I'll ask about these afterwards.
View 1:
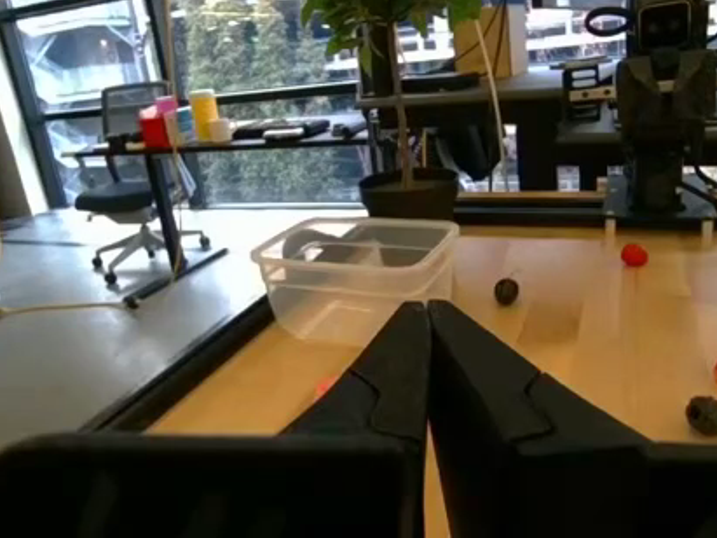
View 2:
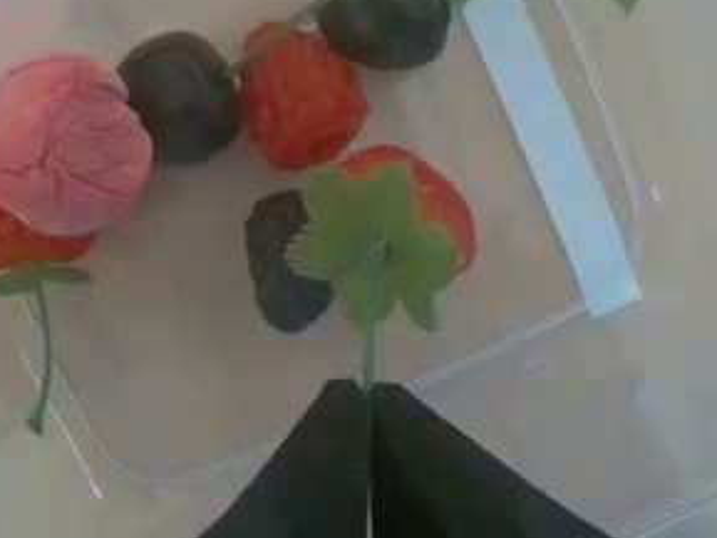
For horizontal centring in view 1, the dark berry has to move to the left.
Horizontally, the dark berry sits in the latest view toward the left.
